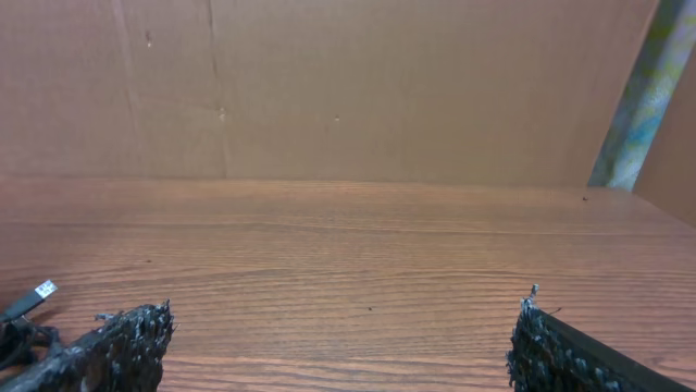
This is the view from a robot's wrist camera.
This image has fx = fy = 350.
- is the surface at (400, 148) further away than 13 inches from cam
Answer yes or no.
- yes
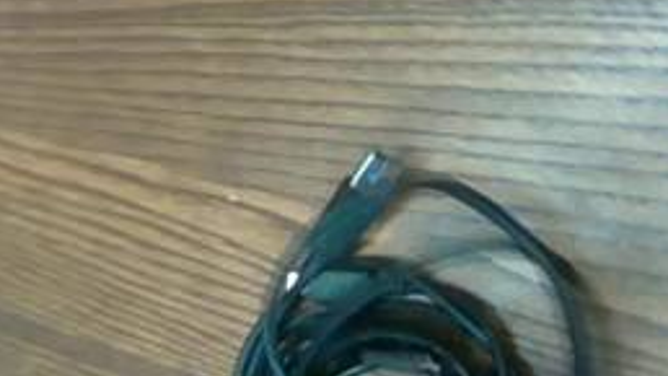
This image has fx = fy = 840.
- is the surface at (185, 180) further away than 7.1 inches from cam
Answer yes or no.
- yes
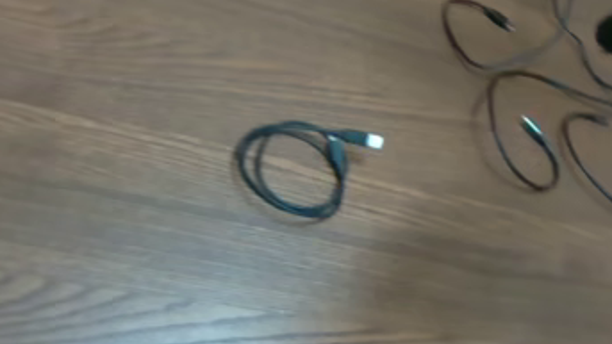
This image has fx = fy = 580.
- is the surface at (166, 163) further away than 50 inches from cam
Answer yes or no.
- no
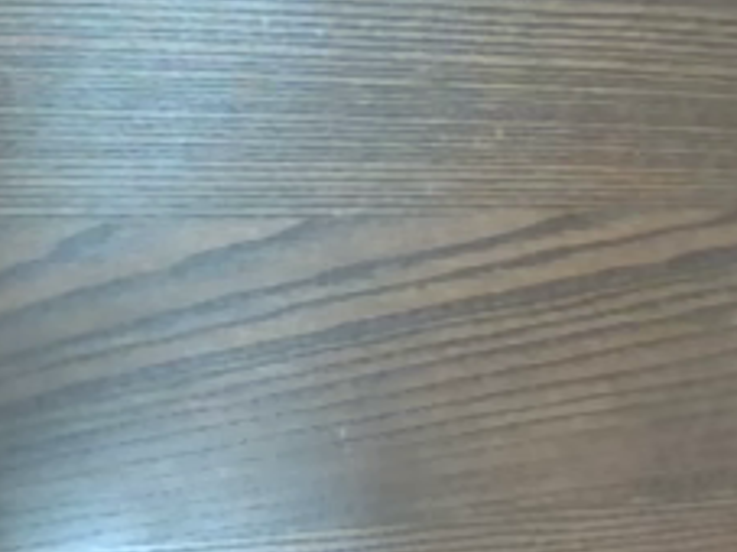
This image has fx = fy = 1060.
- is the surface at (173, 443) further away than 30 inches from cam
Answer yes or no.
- no
